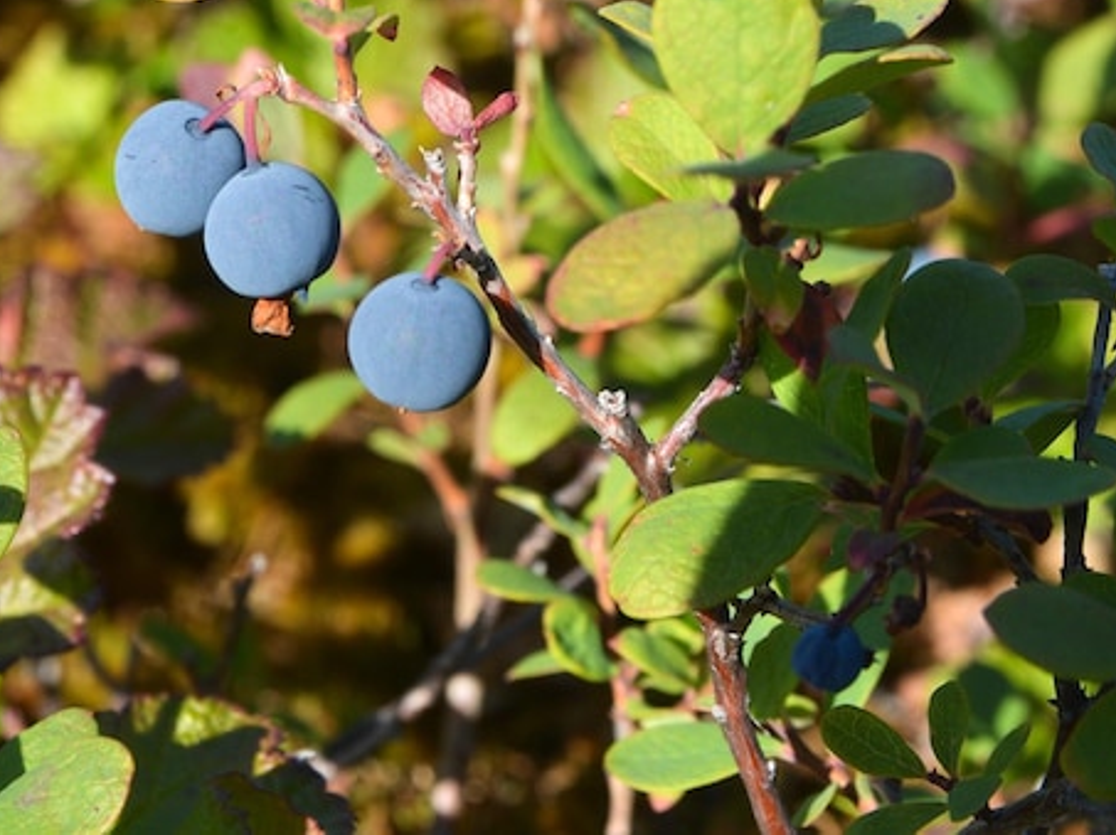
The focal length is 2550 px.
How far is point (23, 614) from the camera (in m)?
0.216
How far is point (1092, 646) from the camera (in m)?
0.155
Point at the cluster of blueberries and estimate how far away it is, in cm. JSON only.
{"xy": [296, 252], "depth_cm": 16.2}
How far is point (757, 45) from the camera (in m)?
0.151
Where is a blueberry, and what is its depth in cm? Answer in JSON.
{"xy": [420, 341], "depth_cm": 16.1}
